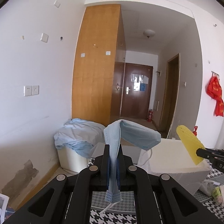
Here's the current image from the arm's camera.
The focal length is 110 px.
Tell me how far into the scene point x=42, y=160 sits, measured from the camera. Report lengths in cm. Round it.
88 cm.
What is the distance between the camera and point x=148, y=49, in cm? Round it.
309 cm.
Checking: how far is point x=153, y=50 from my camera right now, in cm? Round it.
304 cm.
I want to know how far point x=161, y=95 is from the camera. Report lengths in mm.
2935 mm.
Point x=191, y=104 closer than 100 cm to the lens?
No.
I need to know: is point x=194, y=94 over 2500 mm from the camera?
No.
